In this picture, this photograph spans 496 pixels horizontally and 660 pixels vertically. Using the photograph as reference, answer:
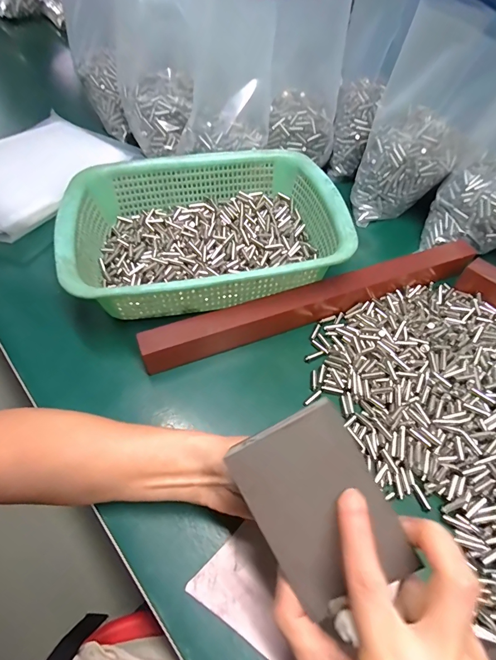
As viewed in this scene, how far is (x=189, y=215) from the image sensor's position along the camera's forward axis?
0.47m

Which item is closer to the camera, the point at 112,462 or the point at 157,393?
the point at 112,462

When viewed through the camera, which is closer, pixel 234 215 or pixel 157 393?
pixel 157 393

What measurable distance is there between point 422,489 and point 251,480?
0.581 feet

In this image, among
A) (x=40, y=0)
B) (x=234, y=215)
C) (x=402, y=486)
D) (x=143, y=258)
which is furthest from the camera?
(x=40, y=0)

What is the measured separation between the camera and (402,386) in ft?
1.10

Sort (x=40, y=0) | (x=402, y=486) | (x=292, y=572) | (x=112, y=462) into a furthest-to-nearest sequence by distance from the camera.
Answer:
(x=40, y=0), (x=402, y=486), (x=112, y=462), (x=292, y=572)

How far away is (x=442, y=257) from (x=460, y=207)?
0.07m

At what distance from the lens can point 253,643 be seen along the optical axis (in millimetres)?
230

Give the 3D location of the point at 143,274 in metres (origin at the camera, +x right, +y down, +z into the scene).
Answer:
(-0.115, -0.062, 0.386)

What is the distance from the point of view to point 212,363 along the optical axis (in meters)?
0.36

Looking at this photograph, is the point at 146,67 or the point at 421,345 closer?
the point at 421,345

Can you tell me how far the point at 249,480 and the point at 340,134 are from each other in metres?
0.51

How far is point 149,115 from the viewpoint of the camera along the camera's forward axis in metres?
0.51

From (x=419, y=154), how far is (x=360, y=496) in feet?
1.40

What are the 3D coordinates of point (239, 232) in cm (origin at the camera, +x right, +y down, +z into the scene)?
(-1.0, -12.3, 44.4)

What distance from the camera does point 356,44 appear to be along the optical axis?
475 mm

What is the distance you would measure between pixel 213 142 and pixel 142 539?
449 mm

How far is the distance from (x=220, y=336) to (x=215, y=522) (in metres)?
0.16

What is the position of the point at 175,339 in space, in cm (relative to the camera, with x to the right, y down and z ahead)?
(-6.7, 0.9, 32.4)

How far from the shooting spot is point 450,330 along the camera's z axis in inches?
14.30

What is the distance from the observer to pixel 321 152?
1.696 ft

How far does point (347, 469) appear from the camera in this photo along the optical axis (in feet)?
0.63
